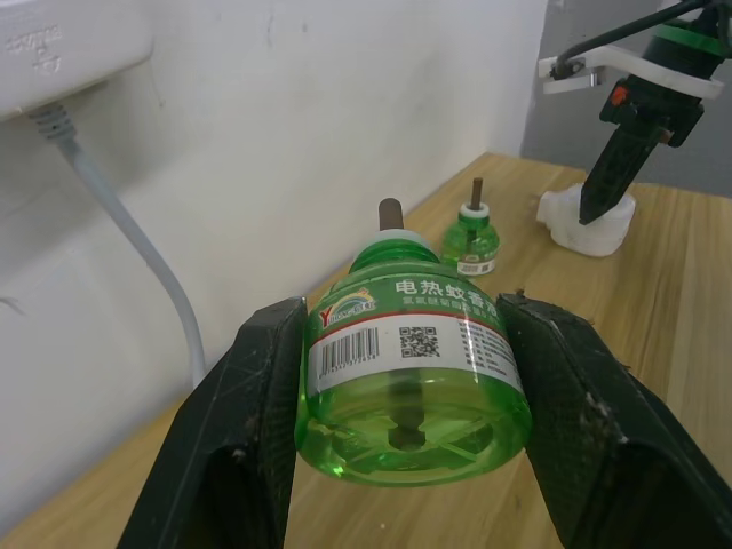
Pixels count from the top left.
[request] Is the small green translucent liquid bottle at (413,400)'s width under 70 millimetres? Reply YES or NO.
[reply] YES
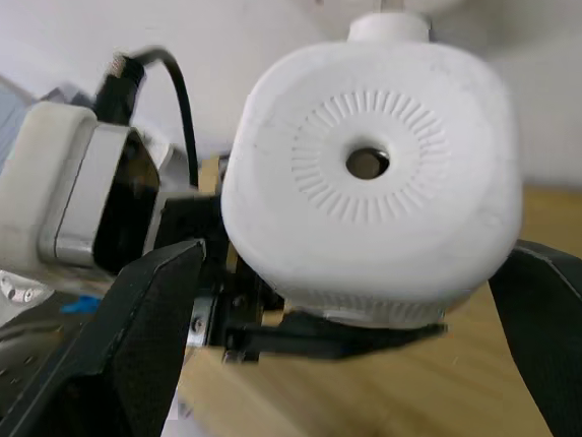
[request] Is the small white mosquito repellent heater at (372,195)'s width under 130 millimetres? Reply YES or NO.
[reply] YES
